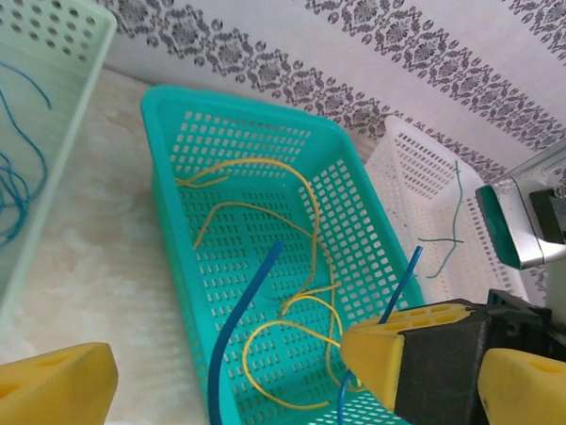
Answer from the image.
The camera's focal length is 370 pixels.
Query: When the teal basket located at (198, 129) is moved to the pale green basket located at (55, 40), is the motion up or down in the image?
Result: Up
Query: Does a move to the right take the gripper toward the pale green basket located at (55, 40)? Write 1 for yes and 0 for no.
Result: 0
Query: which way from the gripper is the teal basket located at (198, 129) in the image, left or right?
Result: Left
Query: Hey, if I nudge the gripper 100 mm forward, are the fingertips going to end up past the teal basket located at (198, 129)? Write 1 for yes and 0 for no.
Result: 0
